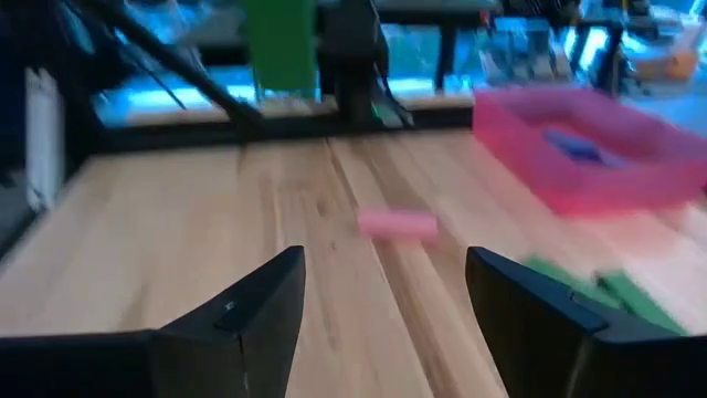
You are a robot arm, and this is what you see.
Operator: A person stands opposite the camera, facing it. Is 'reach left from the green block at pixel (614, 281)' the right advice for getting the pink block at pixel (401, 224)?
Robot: no
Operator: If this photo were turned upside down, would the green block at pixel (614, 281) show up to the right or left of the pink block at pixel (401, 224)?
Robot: left
